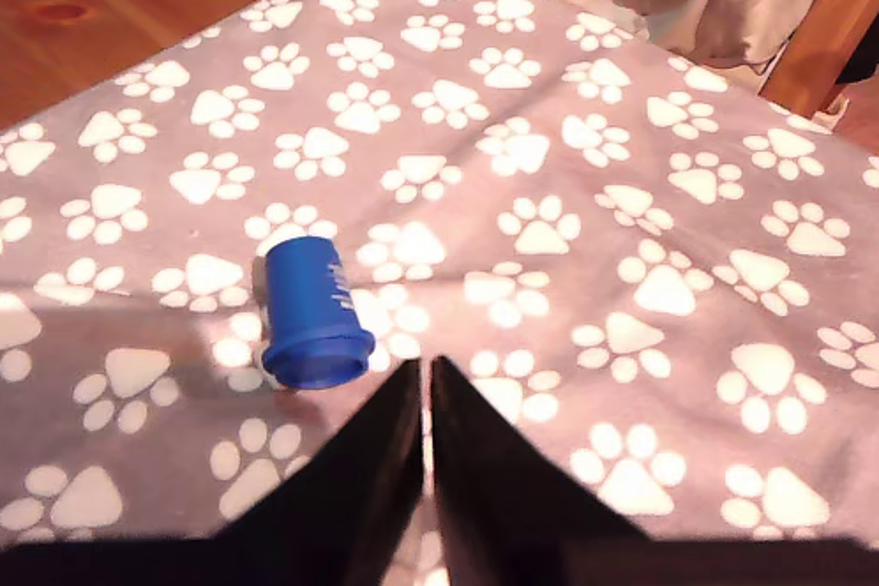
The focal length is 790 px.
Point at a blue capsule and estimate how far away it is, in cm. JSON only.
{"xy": [311, 309], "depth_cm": 24.4}
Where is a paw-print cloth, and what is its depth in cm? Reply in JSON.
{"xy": [668, 233], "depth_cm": 32.0}
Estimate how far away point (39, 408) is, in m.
0.253
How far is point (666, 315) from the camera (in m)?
0.289
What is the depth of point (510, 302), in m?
0.290
